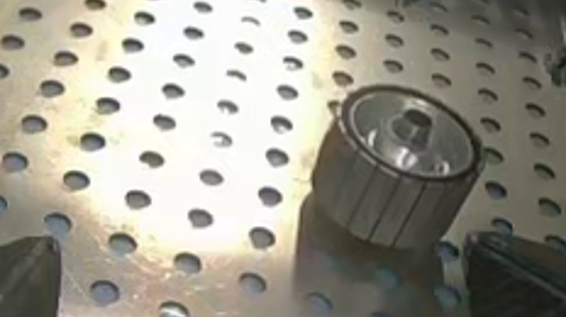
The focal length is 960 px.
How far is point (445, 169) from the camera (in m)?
0.216
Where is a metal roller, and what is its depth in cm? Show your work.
Position in the image: (396, 167)
Endpoints: (361, 237), (431, 97)
Size in pixels = √((431 − 361)² + (237 − 97)²) = 157 px
True size ≈ 3.8 cm
Distance = focal length × true size / size in pixels = 960 × 3.8 / 157 = 23.2 cm
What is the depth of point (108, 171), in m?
0.230
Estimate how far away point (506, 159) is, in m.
0.266
